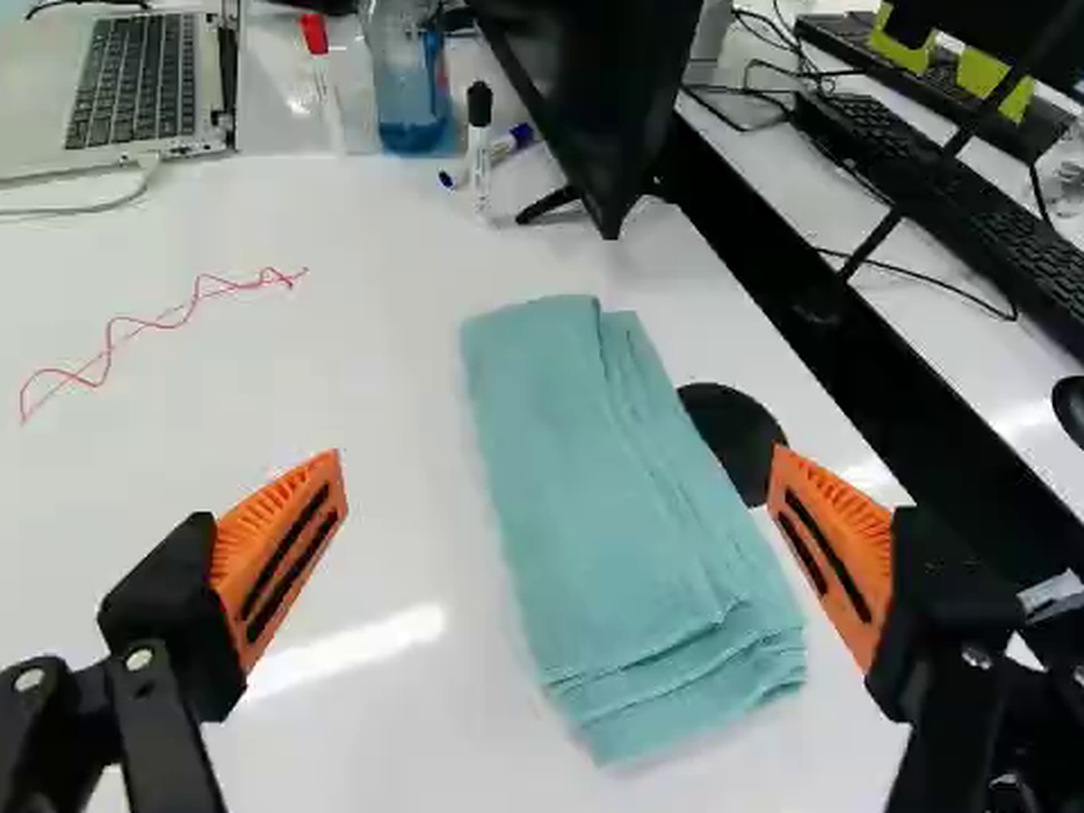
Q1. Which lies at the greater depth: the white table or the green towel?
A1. Looks like the white table.

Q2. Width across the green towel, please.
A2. About 13.0 centimetres.

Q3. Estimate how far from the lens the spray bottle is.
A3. Estimated at 44.7 centimetres.

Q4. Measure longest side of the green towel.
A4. 25.0 centimetres, roughly.

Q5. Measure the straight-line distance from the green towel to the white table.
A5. My estimate is 27.9 centimetres.

